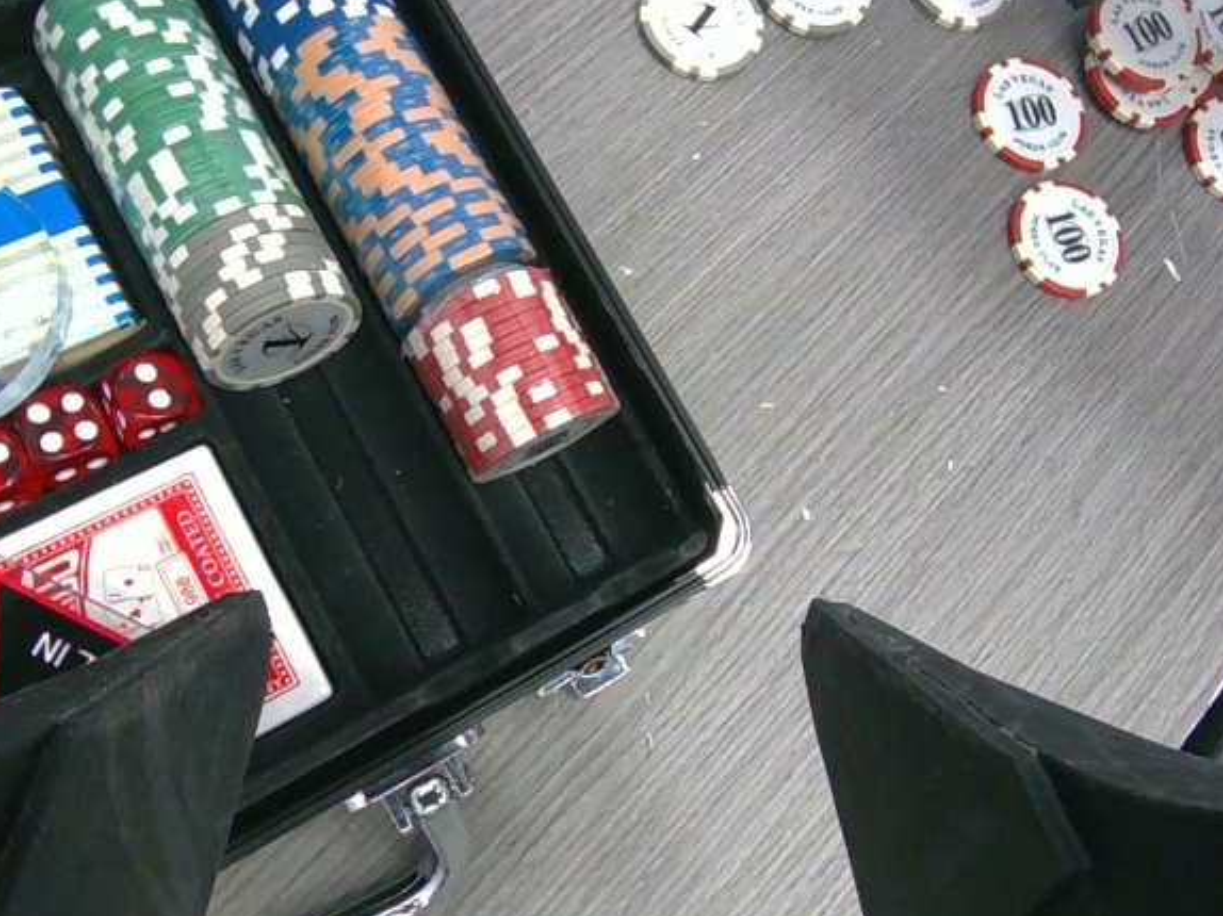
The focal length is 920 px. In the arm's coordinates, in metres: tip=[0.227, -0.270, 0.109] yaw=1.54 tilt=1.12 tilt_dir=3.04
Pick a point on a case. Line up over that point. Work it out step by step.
Case: at (478, 593)
Spot straight below the gripper: (494, 646)
Error right in the image ≈ -0.001 m
Error up in the image ≈ 0.016 m
Image right, in the arm's axes = (cos(yaw), sin(yaw)) = (cos(1.54), sin(1.54)) = (0.031, 1.000)
Image up, in the arm's axes = (-sin(yaw), cos(yaw)) = (-1.000, 0.031)
Move = error right * image right + error up * image up = -0.001 * (0.031, 1.000) + 0.016 * (-1.000, 0.031) = (-0.016, -0.001) m
Goal = tip + move = (0.227, -0.270) + (-0.016, -0.001) = (0.211, -0.271) m
Length of the move = sqrt((-0.016)^2 + (-0.001)^2) = 0.016 m
Lined up before moving (within 0.02 m)? 0.016 < 0.02, so yes
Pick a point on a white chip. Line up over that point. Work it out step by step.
White chip: at (721, 45)
Spot straight below the gripper: (494, 646)
Error right in the image ≈ 0.069 m
Error up in the image ≈ 0.188 m
Image right, in the arm's axes = (cos(yaw), sin(yaw)) = (cos(1.54), sin(1.54)) = (0.031, 1.000)
Image up, in the arm's axes = (-sin(yaw), cos(yaw)) = (-1.000, 0.031)
Move = error right * image right + error up * image up = 0.069 * (0.031, 1.000) + 0.188 * (-1.000, 0.031) = (-0.186, 0.075) m
Goal = tip + move = (0.227, -0.270) + (-0.186, 0.075) = (0.041, -0.195) m
Length of the move = sqrt((-0.186)^2 + 0.075^2) = 0.201 m
Lined up before moving (within 0.02 m)? 0.201 >= 0.02, so no
